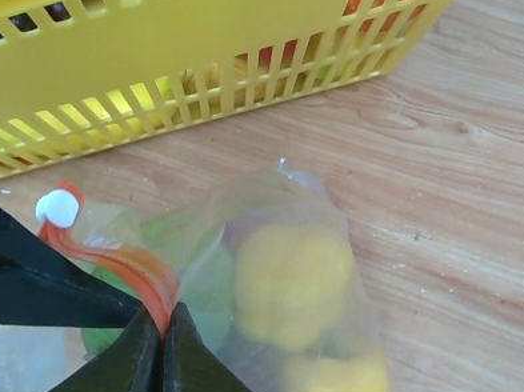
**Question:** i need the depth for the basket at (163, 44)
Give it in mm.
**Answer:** 263 millimeters.

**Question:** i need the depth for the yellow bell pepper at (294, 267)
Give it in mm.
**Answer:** 324 millimeters.

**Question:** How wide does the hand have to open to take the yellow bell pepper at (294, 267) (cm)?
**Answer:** 7.1 centimeters.

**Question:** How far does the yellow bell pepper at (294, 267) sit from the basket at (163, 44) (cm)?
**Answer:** 15.2 centimeters.

